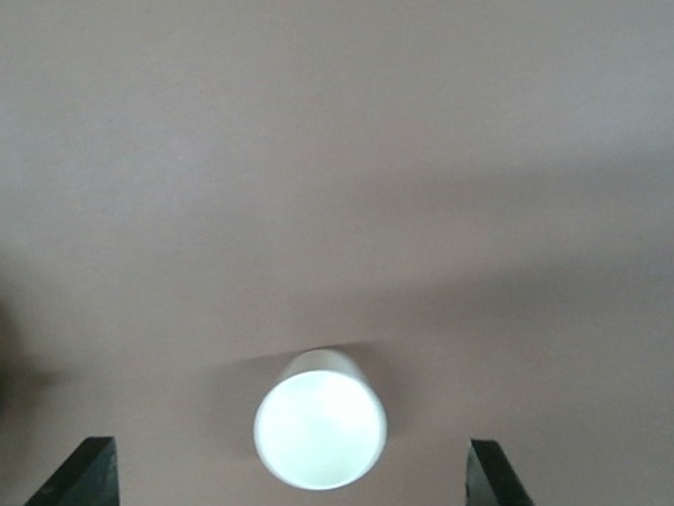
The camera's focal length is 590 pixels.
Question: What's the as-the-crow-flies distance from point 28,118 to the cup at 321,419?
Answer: 0.294 m

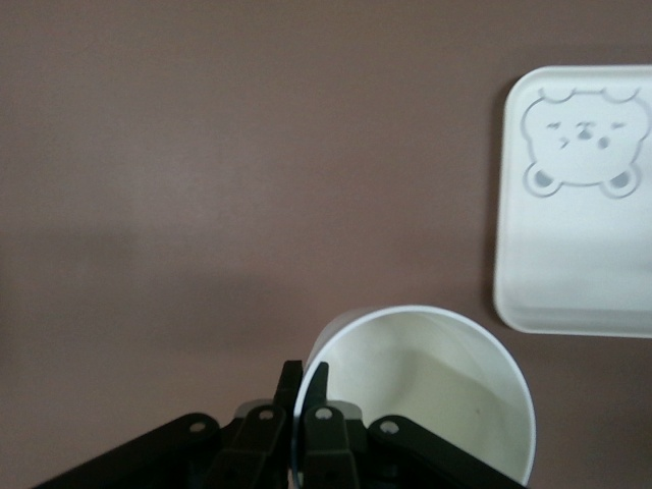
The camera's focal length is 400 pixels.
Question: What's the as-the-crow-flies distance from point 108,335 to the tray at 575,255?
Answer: 0.440 m

